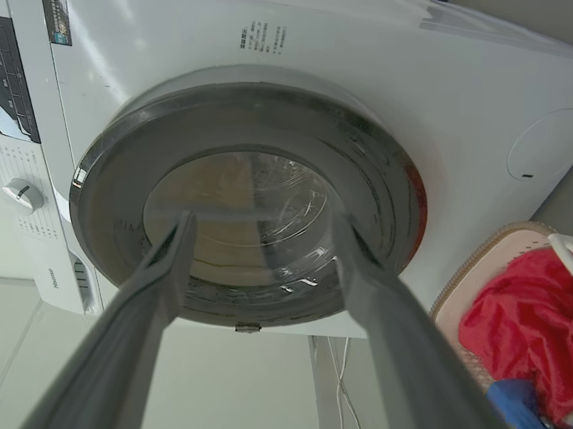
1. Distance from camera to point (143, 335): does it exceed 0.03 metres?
Yep
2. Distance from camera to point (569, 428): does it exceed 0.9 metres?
Nope
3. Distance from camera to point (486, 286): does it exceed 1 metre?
Nope
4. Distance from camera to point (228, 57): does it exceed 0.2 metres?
Yep
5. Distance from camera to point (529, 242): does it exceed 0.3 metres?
Yep
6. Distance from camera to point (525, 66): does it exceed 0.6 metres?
Nope
